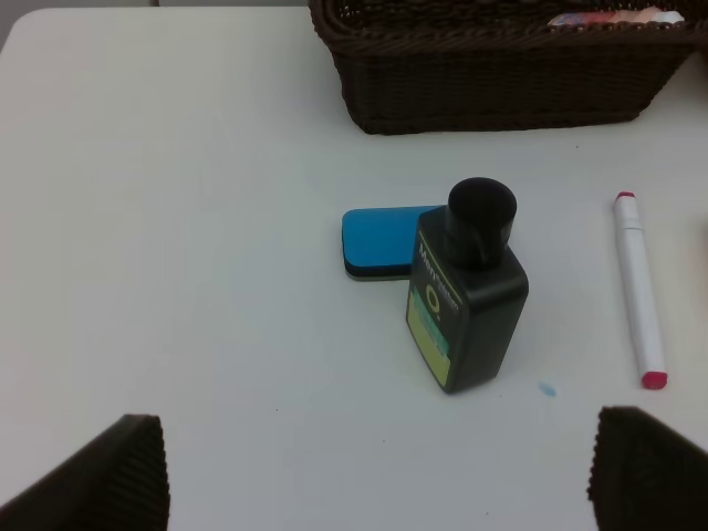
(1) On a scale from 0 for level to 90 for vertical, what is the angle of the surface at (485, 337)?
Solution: ~90 degrees
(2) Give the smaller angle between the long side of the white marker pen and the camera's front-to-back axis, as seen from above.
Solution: ~4 degrees
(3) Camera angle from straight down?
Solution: ~36 degrees
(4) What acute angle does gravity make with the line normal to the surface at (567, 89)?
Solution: ~80 degrees
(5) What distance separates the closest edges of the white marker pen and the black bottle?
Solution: ~89 mm
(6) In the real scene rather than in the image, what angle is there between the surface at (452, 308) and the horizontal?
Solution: ~90 degrees
